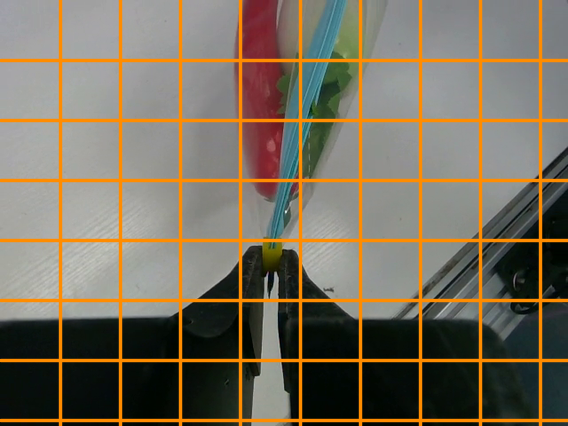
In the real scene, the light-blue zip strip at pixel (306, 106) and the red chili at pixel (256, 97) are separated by 0.054 metres, point to point.
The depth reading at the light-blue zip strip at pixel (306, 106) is 0.148 metres.
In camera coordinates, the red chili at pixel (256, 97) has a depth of 0.191 metres.
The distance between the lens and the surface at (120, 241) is 0.301 metres.
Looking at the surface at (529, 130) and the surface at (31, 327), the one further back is the surface at (529, 130).
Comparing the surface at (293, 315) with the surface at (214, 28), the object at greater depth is the surface at (214, 28).
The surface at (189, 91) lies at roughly 0.324 metres from the camera.
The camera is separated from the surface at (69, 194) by 0.291 metres.
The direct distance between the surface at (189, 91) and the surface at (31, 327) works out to 0.324 metres.
